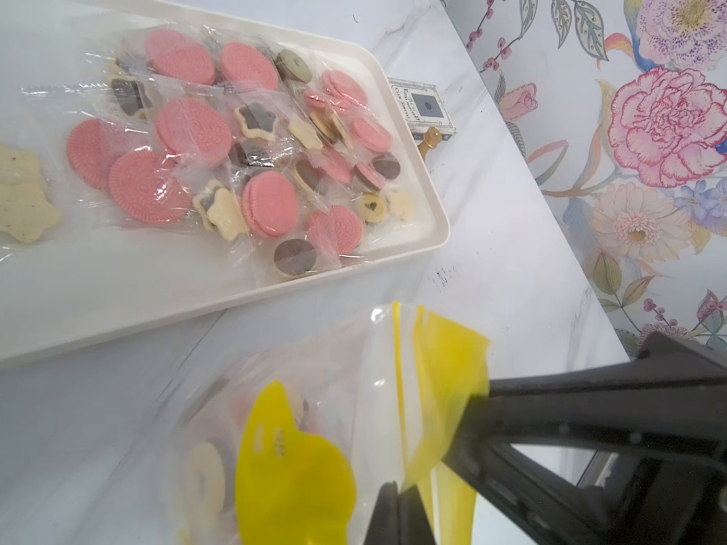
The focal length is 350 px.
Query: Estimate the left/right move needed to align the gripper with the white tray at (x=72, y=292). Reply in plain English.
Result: The left/right gap between the gripper fingers and the white tray at (x=72, y=292) measures 182 millimeters left.
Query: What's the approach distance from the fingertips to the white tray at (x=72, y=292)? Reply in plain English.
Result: The forward offset of the white tray at (x=72, y=292) from the gripper's fingertips along the tool axis is 114 millimeters.
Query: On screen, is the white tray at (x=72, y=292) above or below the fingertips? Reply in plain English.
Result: The white tray at (x=72, y=292) appears above the fingertips in the shot.
